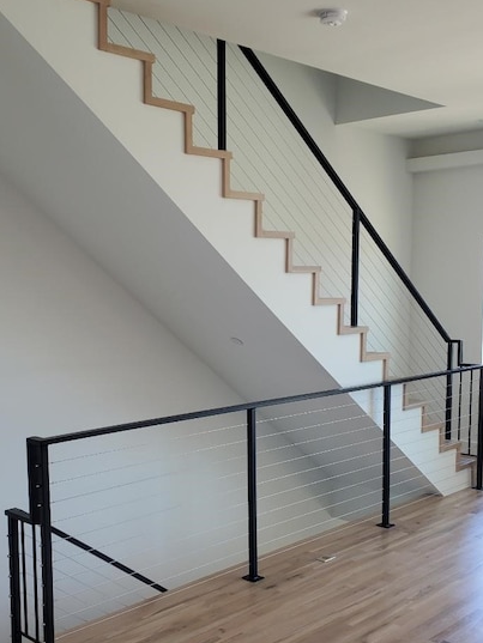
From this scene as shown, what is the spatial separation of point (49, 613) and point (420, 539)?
7.57ft

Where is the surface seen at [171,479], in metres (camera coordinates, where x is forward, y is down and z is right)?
(5.08, 1.03, -0.45)

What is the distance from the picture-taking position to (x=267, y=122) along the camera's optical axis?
219 inches

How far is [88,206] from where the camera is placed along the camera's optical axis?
3.95m

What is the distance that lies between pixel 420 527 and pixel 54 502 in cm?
209

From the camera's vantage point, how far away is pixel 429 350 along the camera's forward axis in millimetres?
6786

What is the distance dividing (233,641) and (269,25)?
275 cm

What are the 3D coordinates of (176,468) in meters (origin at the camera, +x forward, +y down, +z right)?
(5.09, 0.97, -0.42)

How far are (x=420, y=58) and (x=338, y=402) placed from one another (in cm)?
199

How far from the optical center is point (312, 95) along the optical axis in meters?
5.77

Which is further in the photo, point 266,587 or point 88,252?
point 88,252

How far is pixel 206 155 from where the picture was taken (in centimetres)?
364

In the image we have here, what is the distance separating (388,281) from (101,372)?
284 centimetres

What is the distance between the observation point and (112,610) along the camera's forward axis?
4706 millimetres

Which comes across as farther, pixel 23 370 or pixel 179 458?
pixel 179 458

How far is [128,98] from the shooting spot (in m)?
3.33

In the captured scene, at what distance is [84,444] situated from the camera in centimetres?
458

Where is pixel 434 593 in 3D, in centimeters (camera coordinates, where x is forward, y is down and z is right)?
(358, 124, 88)

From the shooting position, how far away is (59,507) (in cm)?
443

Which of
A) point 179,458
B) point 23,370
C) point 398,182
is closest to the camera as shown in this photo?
point 23,370

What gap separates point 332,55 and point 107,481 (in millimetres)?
2731

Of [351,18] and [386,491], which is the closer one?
[351,18]

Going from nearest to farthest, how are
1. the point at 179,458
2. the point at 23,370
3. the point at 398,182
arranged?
1. the point at 23,370
2. the point at 179,458
3. the point at 398,182
